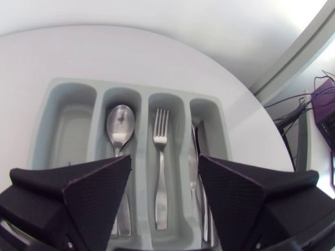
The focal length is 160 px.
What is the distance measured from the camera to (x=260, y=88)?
1.362ft

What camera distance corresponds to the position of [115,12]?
1.153 ft

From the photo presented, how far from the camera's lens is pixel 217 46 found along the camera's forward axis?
51.7cm

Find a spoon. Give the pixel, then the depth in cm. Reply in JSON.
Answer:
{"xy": [119, 122], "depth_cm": 22.9}

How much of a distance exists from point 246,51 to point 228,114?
0.391 meters

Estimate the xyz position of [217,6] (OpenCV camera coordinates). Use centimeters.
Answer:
(15.4, -36.0, 36.6)

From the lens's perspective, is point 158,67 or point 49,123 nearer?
point 49,123

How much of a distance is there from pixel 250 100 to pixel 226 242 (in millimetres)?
407

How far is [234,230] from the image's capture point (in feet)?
0.210

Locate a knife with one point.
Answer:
(193, 146)

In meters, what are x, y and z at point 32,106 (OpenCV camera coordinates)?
(-0.249, -0.031, 0.212)

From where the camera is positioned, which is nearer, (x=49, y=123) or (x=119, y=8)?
(x=49, y=123)

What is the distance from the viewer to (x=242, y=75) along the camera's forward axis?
68.0 cm

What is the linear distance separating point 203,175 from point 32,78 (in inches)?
14.12

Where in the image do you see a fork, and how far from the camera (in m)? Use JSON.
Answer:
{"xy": [159, 133], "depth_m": 0.264}

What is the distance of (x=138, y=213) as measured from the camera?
180 millimetres

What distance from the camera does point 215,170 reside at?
0.287 feet

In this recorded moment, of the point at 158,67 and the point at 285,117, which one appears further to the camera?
the point at 285,117

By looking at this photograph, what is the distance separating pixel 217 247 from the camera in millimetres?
175

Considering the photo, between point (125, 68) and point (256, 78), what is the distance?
688 millimetres
